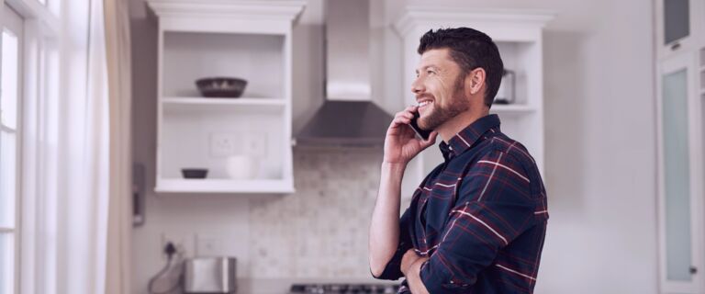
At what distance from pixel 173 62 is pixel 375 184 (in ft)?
3.76

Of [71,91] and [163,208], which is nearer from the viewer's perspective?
[71,91]

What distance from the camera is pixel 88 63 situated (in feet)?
10.7

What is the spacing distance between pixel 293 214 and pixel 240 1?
1075mm

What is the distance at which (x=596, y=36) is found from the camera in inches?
180

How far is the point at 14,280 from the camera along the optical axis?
9.24 feet

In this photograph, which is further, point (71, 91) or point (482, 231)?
point (71, 91)

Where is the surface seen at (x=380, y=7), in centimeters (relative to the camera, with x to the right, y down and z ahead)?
(14, -69, 441)

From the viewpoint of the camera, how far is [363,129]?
4.00 meters

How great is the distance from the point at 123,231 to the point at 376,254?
1953 mm

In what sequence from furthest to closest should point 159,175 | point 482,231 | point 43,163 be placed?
point 159,175 → point 43,163 → point 482,231

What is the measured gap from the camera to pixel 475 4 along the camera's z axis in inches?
177

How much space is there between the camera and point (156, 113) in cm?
424

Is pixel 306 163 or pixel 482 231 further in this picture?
pixel 306 163

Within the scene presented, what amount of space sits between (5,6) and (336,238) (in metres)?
2.08

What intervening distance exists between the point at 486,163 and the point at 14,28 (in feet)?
6.12

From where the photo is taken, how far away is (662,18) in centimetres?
444

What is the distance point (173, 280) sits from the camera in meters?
4.22

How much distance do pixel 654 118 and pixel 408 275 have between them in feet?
10.4

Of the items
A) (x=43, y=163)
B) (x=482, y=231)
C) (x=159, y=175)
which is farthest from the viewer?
(x=159, y=175)

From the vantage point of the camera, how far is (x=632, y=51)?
4.57 metres

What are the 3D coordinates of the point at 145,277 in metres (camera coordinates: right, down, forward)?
(-0.98, 0.62, 4.20)

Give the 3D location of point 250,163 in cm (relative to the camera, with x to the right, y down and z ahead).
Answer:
(-47, 8, 404)
